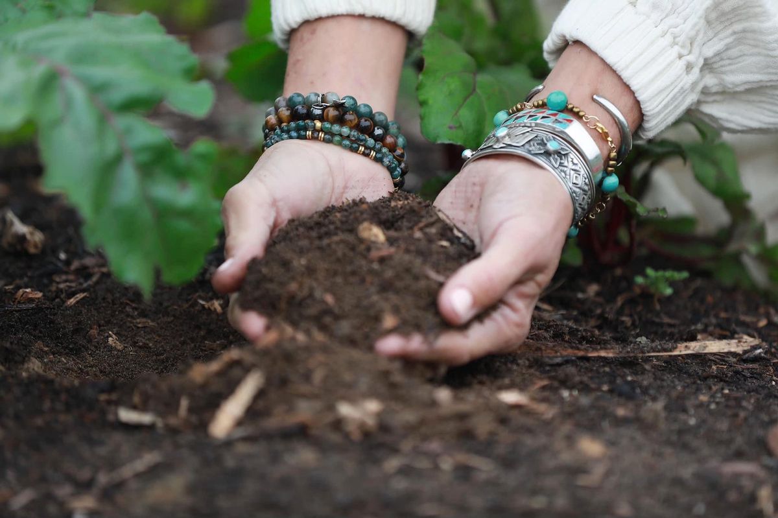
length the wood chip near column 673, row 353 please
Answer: About 11.5cm, I think.
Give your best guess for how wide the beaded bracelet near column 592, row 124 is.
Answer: That'd be about 6.2cm.
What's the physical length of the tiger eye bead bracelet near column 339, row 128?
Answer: Probably 6.9cm.
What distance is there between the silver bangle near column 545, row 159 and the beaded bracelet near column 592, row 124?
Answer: It comes to 4.2cm.
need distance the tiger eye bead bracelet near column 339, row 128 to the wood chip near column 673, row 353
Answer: It comes to 19.2cm.
